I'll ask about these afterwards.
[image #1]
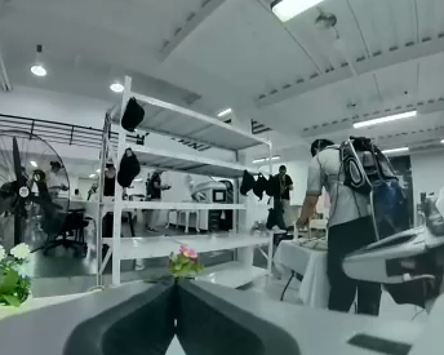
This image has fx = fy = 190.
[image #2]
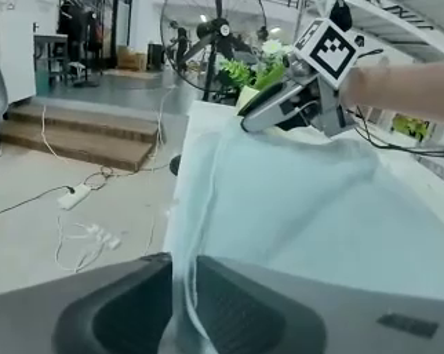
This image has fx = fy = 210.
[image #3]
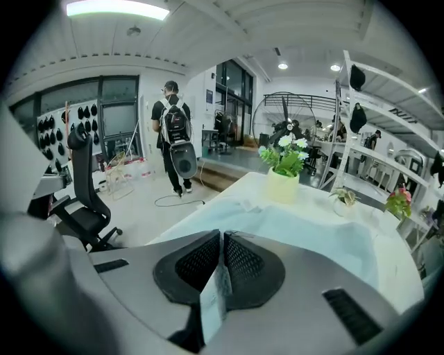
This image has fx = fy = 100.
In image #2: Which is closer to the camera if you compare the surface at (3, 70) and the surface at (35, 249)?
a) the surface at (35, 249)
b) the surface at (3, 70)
a) the surface at (35, 249)
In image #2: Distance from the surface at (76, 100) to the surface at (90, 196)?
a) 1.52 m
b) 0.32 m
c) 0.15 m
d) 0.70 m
a) 1.52 m
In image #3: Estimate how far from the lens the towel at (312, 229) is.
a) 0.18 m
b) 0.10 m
a) 0.18 m
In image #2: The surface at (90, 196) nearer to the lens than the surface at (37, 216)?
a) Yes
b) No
b) No
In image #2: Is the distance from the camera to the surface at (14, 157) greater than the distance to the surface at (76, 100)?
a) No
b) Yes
a) No
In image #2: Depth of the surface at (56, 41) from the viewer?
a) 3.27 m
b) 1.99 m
b) 1.99 m
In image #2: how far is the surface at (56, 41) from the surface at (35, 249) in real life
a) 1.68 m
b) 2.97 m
b) 2.97 m
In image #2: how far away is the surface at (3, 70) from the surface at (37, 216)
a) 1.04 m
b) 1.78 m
b) 1.78 m
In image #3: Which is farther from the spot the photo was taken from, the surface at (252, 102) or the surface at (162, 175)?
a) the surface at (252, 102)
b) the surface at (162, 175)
a) the surface at (252, 102)
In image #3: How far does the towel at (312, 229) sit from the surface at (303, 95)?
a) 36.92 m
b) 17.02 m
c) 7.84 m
c) 7.84 m
